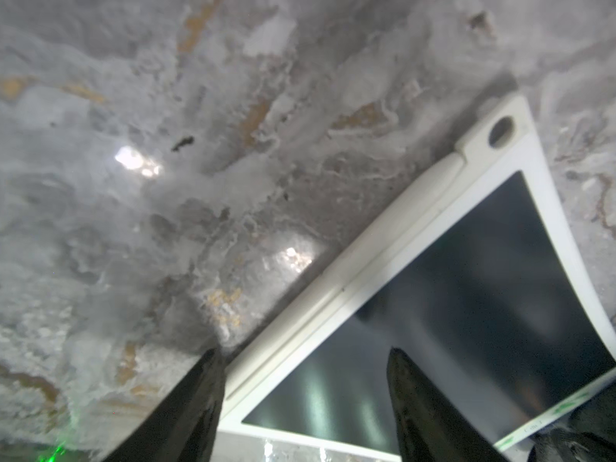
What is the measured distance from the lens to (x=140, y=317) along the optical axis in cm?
8.5

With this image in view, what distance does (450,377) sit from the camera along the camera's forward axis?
14.2cm

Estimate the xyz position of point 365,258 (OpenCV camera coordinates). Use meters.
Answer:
(0.020, 0.009, 0.092)

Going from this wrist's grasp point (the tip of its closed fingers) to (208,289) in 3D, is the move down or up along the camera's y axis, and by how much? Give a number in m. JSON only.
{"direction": "up", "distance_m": 0.030}

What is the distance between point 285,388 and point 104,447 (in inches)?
3.18

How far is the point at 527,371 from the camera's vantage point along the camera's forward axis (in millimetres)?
159

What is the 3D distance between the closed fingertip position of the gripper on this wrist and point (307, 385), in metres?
0.027

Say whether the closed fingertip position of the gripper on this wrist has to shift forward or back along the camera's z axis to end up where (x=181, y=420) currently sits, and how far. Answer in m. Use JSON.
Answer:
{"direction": "back", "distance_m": 0.028}

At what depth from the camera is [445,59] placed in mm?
65

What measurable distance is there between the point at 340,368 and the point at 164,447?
7.4cm

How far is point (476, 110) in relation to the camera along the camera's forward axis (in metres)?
0.073

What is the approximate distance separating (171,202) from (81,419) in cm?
9.8

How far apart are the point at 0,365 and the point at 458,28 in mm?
160

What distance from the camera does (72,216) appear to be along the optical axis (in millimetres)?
65

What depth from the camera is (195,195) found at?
2.72 inches

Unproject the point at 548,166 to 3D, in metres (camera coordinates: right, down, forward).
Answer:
(0.083, -0.021, 0.089)

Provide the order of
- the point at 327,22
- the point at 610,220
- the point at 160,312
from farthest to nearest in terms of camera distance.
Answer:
the point at 610,220
the point at 160,312
the point at 327,22

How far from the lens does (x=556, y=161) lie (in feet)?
0.290

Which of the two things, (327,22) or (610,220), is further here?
(610,220)

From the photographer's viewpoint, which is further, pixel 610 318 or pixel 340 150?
pixel 610 318

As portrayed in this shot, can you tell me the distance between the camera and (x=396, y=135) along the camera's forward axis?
7.2cm

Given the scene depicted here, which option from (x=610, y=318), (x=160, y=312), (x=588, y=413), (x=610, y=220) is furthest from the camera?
(x=588, y=413)

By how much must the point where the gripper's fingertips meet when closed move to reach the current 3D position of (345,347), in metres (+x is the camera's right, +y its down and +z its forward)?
(0.015, -0.001, 0.014)

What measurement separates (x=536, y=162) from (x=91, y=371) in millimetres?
164

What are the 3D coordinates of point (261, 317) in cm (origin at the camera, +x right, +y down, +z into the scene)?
(-1.7, 2.9, 9.6)

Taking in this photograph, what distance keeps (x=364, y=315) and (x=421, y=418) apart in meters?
0.037

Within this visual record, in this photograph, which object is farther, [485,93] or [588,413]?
[588,413]
